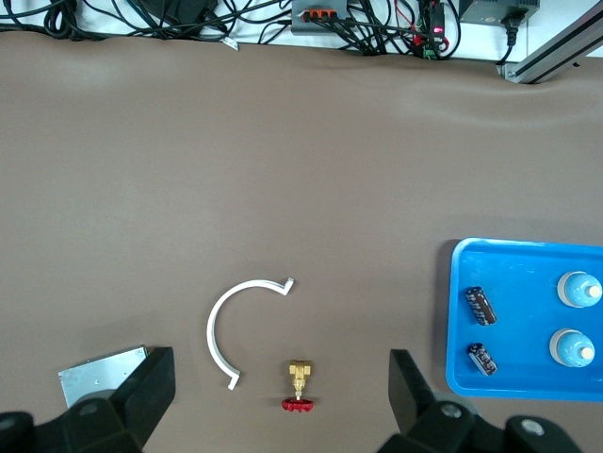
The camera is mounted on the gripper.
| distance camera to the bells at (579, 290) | 620 mm. |
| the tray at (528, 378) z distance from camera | 634 mm. |
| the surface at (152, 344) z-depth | 594 mm. |
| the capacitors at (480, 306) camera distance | 609 mm. |
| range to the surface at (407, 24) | 654 mm. |
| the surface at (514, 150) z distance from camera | 657 mm. |
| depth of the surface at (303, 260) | 618 mm. |
